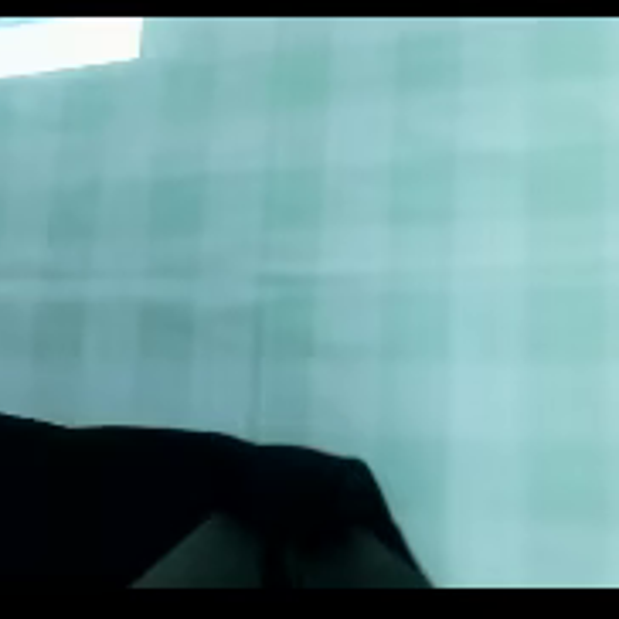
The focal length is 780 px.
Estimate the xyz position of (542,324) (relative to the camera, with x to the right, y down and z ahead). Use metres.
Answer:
(0.128, 0.009, 0.437)

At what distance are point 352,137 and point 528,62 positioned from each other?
111 mm

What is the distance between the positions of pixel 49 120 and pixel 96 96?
4.0 cm

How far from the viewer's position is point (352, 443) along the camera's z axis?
1.477 ft

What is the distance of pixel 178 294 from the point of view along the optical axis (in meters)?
0.501

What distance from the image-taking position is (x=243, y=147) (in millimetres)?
511

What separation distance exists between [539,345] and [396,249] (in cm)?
9.9

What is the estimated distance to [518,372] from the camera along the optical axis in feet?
1.426

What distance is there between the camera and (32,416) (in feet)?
1.650

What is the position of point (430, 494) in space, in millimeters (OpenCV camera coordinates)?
(67, 103, 431)

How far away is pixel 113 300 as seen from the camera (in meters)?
0.513

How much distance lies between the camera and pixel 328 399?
0.461 metres

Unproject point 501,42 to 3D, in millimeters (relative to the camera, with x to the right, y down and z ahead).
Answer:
(114, -159, 481)

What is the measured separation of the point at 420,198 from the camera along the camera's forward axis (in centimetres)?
47.4

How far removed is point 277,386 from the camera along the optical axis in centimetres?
47.1

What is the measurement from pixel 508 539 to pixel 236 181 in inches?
10.68

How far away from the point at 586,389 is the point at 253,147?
25.1cm

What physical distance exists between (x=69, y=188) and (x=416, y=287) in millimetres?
252
